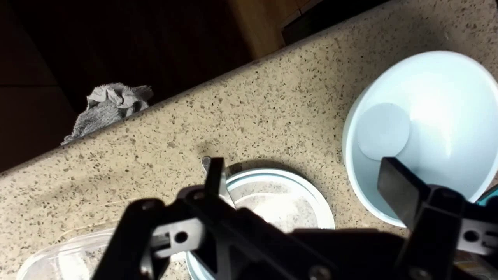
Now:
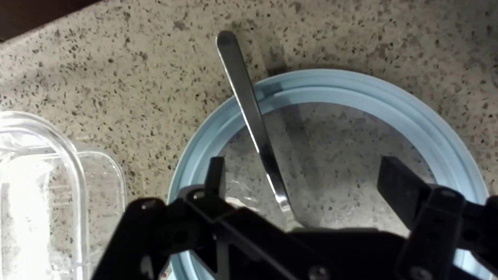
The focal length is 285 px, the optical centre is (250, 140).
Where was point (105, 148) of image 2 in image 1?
hidden
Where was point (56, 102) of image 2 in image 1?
[91, 201]
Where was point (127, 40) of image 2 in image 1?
[136, 156]
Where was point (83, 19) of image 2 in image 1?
[100, 145]
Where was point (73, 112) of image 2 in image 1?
[106, 205]
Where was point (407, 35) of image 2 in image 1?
[299, 142]
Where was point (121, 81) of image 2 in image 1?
[137, 182]
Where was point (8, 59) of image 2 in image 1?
[43, 177]
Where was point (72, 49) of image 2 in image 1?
[96, 165]
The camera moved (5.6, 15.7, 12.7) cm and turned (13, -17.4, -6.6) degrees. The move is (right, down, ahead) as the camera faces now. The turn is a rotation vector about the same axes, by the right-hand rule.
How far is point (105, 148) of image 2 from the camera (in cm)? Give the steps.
In image 1: hidden, so can't triangulate
Depth ≈ 20.7 cm
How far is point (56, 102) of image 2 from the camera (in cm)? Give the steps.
In image 1: (91, 201)
Lens distortion: small
With the camera's turn undone = (91, 201) rotated by (-13, 17.4, 6.6) degrees = (175, 248)
Shift in y = 248 - 102 = 146 px
Pixels from centre = 248 - 140 = 108 px
Depth = (focal length * move down - pixels from centre * move ahead) / shift = (285 * 15.7 - 108 * 12.7) / 146 = (4474.5 - 1371.6) / 146 = 3102.9 / 146 = 21.3 cm
